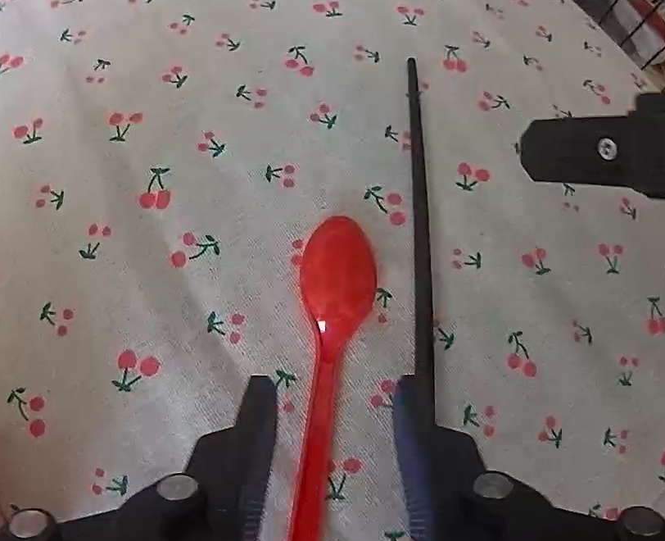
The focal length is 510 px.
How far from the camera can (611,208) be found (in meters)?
0.21

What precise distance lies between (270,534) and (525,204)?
164 millimetres

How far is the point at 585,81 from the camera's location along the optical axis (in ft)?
0.79

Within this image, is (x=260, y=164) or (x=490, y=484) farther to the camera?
(x=260, y=164)

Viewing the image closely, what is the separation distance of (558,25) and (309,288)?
0.736 feet

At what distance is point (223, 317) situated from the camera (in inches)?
6.55

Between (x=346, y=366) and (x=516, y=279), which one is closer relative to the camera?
(x=346, y=366)

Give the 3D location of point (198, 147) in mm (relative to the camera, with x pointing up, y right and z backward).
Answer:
(48, -52, -187)

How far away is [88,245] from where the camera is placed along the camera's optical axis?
0.543 ft

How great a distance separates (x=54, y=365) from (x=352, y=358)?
0.337 ft

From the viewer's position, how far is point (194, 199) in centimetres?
17.9

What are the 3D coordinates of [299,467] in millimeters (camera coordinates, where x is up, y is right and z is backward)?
(-63, -11, -153)

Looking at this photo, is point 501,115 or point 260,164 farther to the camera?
point 501,115

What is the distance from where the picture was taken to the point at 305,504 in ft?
0.48

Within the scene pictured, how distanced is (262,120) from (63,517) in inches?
6.52

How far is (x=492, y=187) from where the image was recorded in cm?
20.4

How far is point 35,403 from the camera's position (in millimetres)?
144
